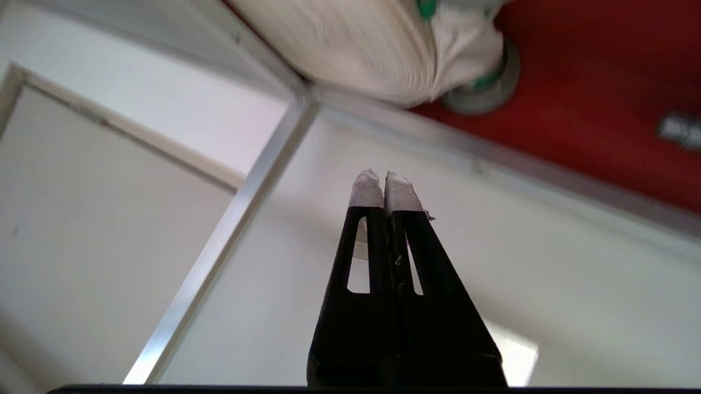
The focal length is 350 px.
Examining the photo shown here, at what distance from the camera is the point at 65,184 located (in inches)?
29.43

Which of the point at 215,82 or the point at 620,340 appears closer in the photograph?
the point at 620,340

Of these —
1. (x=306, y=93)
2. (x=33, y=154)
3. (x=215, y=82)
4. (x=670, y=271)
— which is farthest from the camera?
(x=33, y=154)

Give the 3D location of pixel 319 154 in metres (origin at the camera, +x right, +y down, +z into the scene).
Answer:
(-0.043, -0.058, 0.472)

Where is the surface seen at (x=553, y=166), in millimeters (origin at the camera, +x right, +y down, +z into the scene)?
(224, -35, 393)

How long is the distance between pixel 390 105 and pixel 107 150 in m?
0.612

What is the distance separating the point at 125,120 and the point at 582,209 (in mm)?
759

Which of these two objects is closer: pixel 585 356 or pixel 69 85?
pixel 585 356

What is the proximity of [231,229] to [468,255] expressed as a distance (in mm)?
303

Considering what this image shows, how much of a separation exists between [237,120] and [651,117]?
54.8cm

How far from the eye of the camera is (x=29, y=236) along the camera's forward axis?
753mm

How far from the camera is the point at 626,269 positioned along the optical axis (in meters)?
0.358

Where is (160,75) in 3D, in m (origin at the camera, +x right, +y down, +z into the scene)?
(-0.351, -0.225, 0.647)

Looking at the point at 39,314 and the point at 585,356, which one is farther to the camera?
the point at 39,314

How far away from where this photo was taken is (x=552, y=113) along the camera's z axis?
42.2cm

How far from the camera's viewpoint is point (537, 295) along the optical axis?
381 millimetres

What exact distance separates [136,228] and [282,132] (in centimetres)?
39.8

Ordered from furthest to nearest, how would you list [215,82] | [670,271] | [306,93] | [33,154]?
[33,154] → [215,82] → [306,93] → [670,271]

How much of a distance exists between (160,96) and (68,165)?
309 mm

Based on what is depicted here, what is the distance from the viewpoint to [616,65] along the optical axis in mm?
384

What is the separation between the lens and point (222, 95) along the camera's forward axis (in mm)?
594

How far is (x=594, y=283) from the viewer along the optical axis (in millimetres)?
364

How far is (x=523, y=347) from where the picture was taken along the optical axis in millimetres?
382
